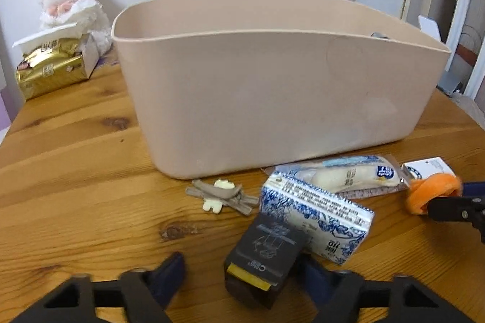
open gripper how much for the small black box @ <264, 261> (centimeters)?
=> roughly 3.0 centimeters
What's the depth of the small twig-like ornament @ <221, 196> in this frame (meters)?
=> The depth is 0.193 meters.
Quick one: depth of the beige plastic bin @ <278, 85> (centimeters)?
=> Roughly 14.7 centimeters.
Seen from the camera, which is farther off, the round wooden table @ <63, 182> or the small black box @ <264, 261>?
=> The farther one is the round wooden table.
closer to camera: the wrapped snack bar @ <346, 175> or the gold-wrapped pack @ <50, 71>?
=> the wrapped snack bar
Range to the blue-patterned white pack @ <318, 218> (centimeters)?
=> The depth is 13.8 centimeters.
